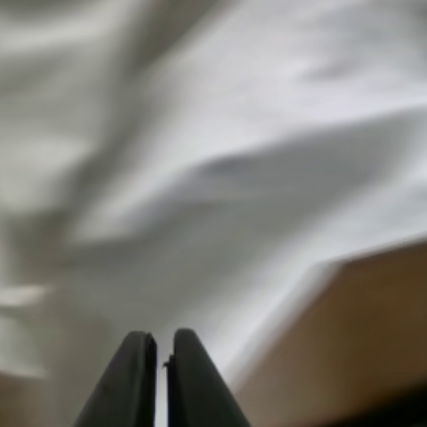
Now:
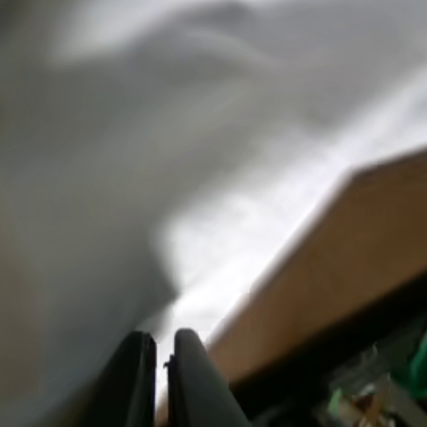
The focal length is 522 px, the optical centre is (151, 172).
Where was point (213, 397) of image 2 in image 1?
on the gripper
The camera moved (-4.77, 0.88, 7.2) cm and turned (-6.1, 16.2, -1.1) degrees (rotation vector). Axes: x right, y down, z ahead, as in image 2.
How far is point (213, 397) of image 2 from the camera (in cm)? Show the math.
In image 1: it moves with the camera, so can't triangulate
Estimated depth: about 6.8 cm
